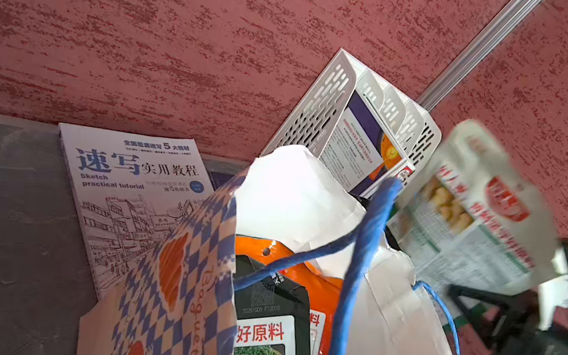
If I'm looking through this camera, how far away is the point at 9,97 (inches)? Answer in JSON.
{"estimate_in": 19.8}

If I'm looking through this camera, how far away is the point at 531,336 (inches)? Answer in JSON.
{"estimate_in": 12.4}

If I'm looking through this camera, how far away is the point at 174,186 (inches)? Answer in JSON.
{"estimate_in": 21.9}

